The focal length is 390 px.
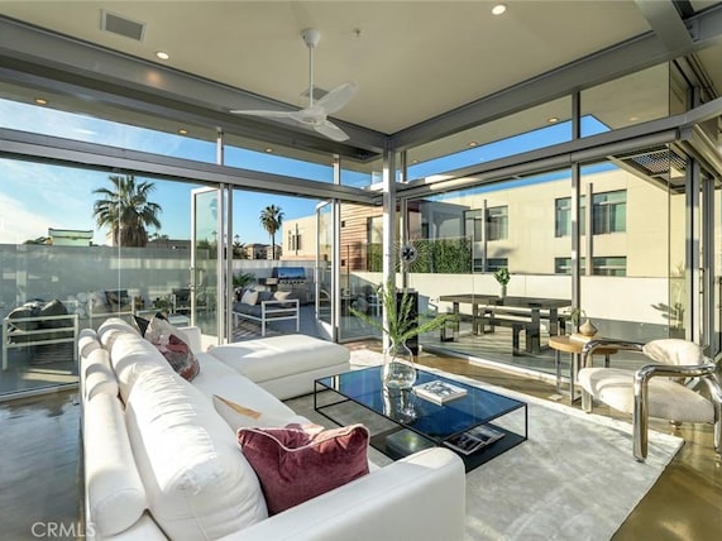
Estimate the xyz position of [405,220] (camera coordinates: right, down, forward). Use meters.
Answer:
(0.71, -0.80, 6.16)

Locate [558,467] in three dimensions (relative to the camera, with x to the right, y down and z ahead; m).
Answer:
(1.25, 1.24, 2.44)

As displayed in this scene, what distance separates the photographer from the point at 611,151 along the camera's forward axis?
3.81 meters

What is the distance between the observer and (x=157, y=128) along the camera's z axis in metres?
4.48

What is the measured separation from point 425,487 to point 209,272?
4.39 m

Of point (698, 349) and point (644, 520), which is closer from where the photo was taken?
point (644, 520)

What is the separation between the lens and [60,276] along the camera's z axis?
3983 mm

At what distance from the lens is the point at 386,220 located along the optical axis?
6178mm

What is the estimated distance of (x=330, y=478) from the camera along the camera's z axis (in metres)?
1.21

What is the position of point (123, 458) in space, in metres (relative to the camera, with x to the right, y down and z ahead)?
(-0.72, 0.57, 1.16)

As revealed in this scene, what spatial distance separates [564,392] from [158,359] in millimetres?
3659

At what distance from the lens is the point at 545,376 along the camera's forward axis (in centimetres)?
437

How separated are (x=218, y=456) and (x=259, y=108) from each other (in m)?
4.36

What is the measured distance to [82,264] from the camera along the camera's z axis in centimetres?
409

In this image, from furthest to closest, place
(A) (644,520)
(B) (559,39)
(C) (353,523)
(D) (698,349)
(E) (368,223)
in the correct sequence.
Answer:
(E) (368,223)
(B) (559,39)
(D) (698,349)
(A) (644,520)
(C) (353,523)

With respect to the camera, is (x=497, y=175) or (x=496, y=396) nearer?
(x=496, y=396)

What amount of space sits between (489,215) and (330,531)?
455cm

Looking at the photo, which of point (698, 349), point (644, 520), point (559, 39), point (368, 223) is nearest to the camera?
point (644, 520)

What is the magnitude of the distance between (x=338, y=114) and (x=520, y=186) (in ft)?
8.32

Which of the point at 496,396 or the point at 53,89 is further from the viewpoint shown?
the point at 53,89

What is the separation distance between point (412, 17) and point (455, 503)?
336 centimetres

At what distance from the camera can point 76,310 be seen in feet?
13.5

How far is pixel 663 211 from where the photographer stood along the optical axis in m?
3.80
